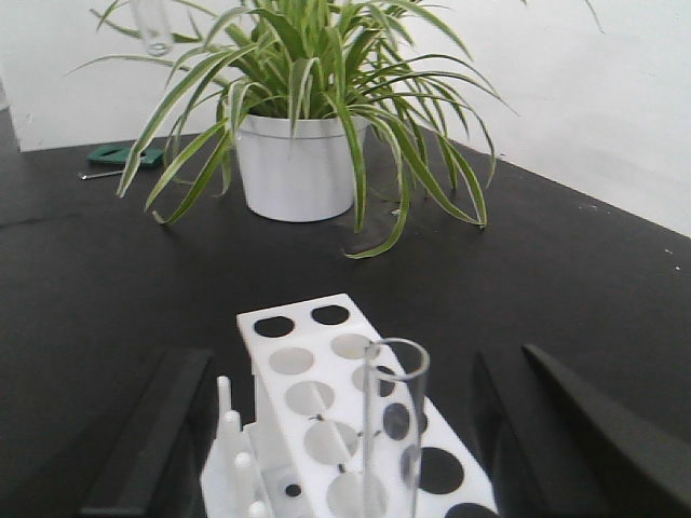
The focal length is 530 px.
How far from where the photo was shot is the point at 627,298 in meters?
0.520

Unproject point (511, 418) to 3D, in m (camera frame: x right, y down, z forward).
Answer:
(0.028, 0.030, 0.090)

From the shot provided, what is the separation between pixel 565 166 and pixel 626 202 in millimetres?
114

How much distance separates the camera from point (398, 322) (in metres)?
0.471

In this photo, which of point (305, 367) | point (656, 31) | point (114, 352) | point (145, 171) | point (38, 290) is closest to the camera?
point (305, 367)

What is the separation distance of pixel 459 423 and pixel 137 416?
313 mm

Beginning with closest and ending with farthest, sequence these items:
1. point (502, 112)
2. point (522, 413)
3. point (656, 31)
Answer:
point (522, 413) → point (656, 31) → point (502, 112)

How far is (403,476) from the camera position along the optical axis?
0.525ft

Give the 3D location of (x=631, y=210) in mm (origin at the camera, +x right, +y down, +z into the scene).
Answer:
(377, -39, 714)

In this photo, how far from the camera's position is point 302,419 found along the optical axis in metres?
0.241

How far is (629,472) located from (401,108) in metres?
0.578

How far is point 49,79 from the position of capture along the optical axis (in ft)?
2.696

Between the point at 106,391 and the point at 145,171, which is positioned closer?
the point at 106,391

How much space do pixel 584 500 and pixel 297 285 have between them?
1.484 feet

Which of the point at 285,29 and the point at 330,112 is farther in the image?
the point at 330,112

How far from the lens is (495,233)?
0.641 metres

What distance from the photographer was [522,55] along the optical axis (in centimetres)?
84.2

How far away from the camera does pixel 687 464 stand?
0.237ft

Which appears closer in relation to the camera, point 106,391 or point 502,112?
point 106,391

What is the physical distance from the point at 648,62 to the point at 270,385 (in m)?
0.639

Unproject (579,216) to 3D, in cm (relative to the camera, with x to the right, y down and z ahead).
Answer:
(30.2, -3.1, 69.6)

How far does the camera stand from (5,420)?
357 mm

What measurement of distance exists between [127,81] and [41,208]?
30.3 cm
